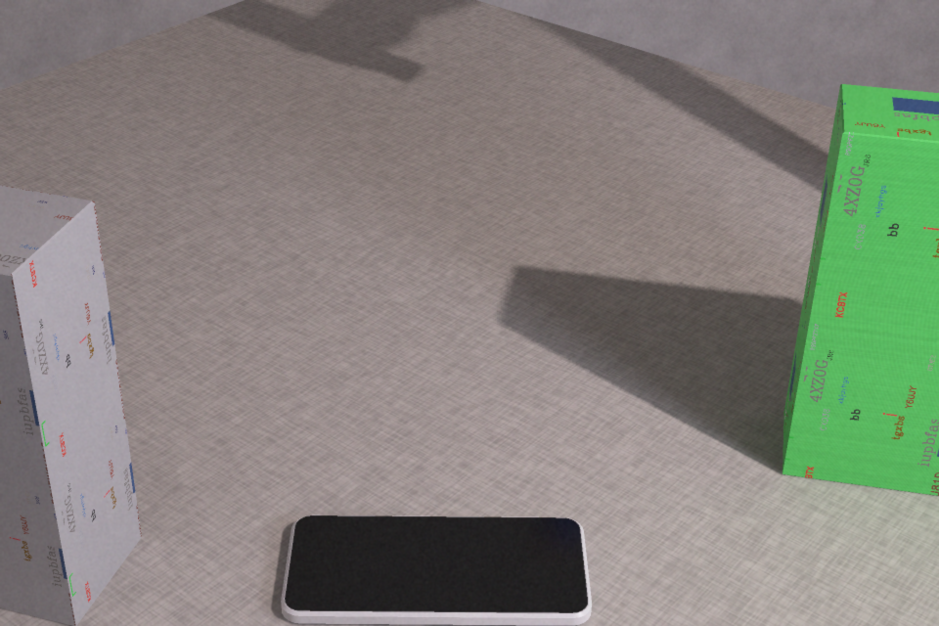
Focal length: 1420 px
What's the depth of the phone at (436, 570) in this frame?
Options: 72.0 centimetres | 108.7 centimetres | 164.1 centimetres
72.0 centimetres
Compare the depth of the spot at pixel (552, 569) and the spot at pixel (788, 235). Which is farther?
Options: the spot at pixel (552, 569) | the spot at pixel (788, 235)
the spot at pixel (788, 235)
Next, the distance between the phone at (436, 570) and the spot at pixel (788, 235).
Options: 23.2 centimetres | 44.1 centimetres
44.1 centimetres
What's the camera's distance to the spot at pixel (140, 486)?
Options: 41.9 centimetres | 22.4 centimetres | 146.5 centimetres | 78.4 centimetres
78.4 centimetres
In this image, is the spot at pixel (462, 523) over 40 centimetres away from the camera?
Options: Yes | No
Yes
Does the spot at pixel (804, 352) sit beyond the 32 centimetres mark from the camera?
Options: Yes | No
Yes
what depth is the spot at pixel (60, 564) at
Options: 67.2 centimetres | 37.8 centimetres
67.2 centimetres
